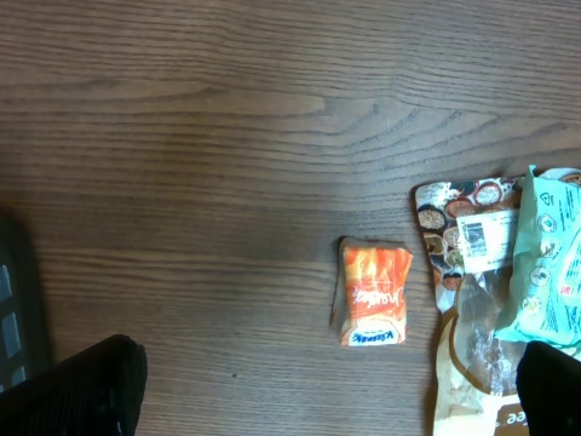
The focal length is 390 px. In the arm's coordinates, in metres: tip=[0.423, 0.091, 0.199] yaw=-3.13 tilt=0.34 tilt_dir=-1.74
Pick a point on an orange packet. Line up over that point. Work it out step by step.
Orange packet: pixel (368, 307)
Where the gripper would land: (309, 230)
Offset right in the image ~ 0.040 m
Offset up in the image ~ -0.048 m
Image right, in the arm's axes = (cos(yaw), sin(yaw)) = (cos(-3.13), sin(-3.13)) = (-1.000, -0.012)
Image up, in the arm's axes = (-sin(yaw), cos(yaw)) = (0.012, -1.000)
Move = offset right * image right + offset up * image up = 0.040 * (-1.000, -0.012) + (-0.048) * (0.012, -1.000) = (-0.041, 0.048) m
New position = tip + move = (0.423, 0.091) + (-0.041, 0.048) = (0.382, 0.139) m
Length of the move = sqrt((-0.041)**2 + 0.048**2) = 0.063 m
Already lined up (within 0.02 m)? 0.063 >= 0.02, so no
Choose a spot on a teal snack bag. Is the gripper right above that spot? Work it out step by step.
Teal snack bag: pixel (570, 201)
Where the gripper would land: (309, 230)
Offset right in the image ~ 0.174 m
Offset up in the image ~ 0.028 m
Image right, in the arm's axes = (cos(yaw), sin(yaw)) = (cos(-3.13), sin(-3.13)) = (-1.000, -0.012)
Image up, in the arm's axes = (-sin(yaw), cos(yaw)) = (0.012, -1.000)
Move = offset right * image right + offset up * image up = 0.174 * (-1.000, -0.012) + 0.028 * (0.012, -1.000) = (-0.174, -0.030) m
New position = tip + move = (0.423, 0.091) + (-0.174, -0.030) = (0.249, 0.061) m
Length of the move = sqrt((-0.174)**2 + (-0.030)**2) = 0.177 m
Lined up (within 0.02 m)? 0.177 >= 0.02, so no
